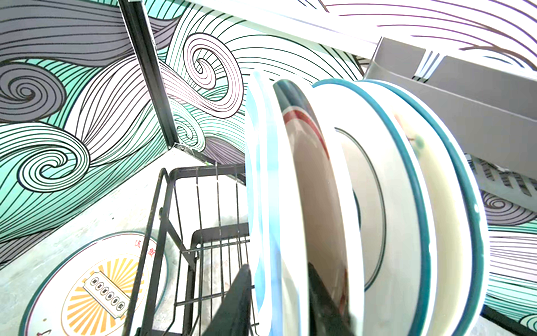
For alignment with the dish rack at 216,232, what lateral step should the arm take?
The lateral move that lines the hand up with the dish rack at 216,232 is 117 millimeters left.
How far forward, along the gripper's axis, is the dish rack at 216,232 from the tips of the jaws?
Along where the gripper points, the separation between its tips and the dish rack at 216,232 is 221 millimeters.
